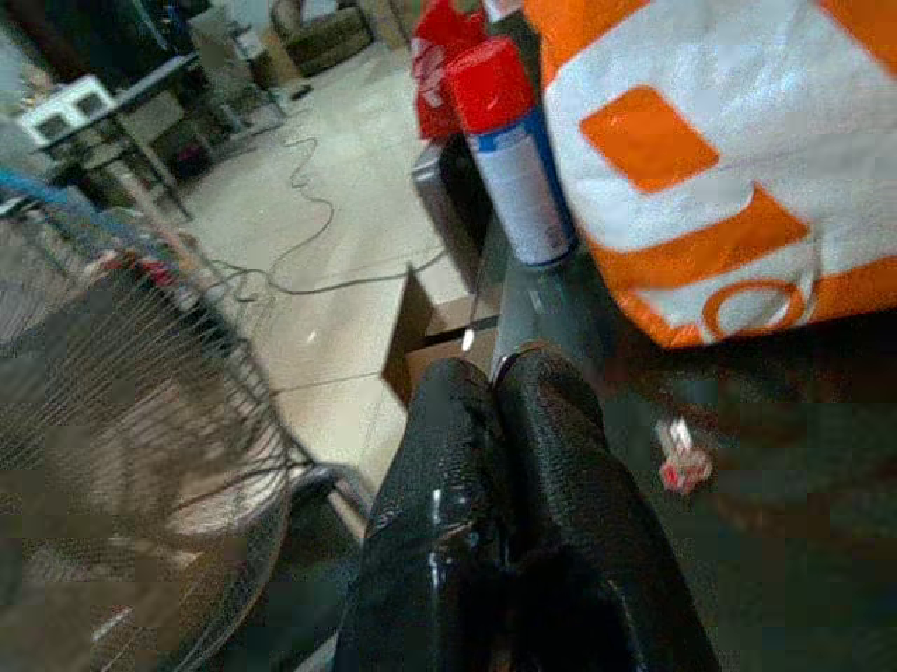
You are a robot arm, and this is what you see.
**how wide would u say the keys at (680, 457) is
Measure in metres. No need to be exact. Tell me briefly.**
Maybe 0.02 meters.

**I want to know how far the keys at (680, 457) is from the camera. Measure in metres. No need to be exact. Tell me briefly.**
About 0.32 meters from the camera.

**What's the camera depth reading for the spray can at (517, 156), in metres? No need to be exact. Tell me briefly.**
Close to 0.45 meters.

